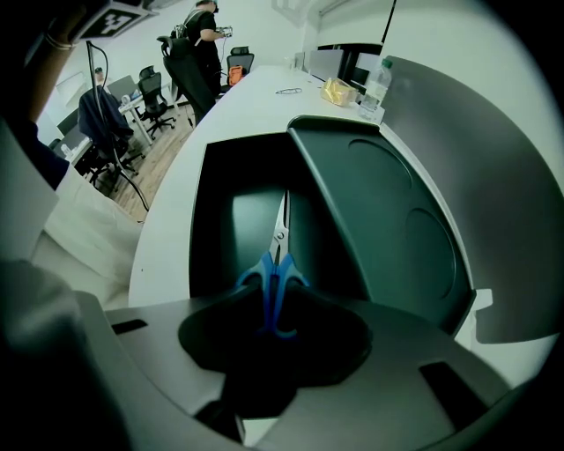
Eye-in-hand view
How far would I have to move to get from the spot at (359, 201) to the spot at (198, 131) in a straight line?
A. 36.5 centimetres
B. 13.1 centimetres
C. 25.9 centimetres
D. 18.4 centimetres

A

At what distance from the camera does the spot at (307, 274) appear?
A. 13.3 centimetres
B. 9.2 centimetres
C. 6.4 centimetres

A

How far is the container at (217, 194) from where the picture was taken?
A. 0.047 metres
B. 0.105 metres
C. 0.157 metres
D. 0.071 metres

C

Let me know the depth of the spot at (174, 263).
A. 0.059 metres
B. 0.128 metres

B

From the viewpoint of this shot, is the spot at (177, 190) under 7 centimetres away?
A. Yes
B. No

B

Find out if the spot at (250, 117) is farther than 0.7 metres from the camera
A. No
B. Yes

A

